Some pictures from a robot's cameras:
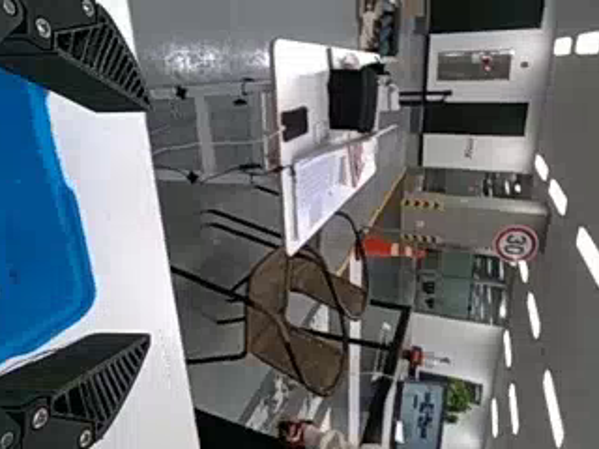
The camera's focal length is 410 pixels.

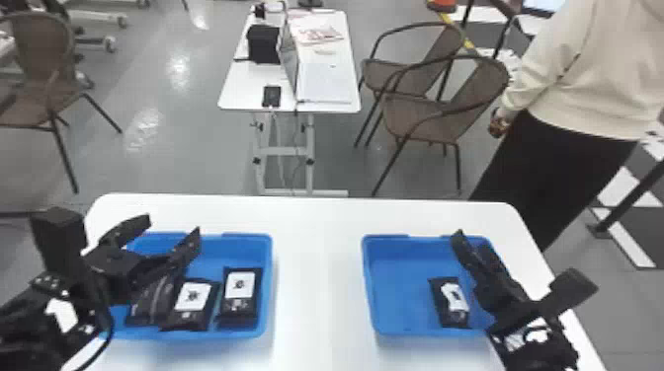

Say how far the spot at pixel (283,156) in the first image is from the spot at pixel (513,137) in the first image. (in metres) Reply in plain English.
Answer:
Close to 9.25 m.
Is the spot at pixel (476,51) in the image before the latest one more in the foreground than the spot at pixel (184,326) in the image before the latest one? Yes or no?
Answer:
No
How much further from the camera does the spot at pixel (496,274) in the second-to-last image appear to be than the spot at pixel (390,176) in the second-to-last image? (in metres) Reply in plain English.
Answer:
About 2.62 m further away.
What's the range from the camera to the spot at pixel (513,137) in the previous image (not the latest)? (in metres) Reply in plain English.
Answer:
Around 8.84 m.
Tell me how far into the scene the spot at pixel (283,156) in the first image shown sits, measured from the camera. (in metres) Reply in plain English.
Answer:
Looks like 1.08 m.
